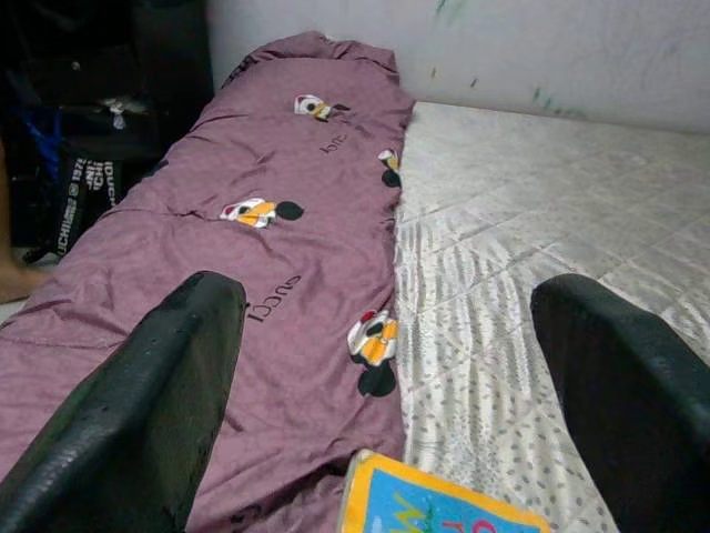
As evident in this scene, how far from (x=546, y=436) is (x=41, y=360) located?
20.98 inches

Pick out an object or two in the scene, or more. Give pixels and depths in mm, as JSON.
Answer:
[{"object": "book", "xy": [443, 505], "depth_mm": 374}]

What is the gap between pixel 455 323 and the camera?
59.1cm

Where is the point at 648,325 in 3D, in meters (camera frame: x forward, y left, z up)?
(0.072, -0.047, -0.010)

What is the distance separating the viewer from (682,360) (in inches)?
2.56

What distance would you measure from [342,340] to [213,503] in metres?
0.22

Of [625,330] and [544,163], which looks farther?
[544,163]

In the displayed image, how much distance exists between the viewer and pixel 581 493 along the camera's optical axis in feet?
1.39

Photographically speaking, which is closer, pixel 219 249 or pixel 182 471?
pixel 182 471

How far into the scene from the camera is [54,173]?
1.20 meters

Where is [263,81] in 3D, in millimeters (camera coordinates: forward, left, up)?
(1102, 223, 441)

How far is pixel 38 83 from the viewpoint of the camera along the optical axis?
1042mm

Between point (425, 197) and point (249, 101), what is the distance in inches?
19.26

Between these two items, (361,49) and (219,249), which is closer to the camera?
(219,249)

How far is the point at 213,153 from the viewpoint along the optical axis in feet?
2.90

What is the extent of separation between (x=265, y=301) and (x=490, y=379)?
0.28 metres

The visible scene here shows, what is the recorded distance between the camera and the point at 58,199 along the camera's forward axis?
1.07 meters

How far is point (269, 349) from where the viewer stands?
0.51 metres
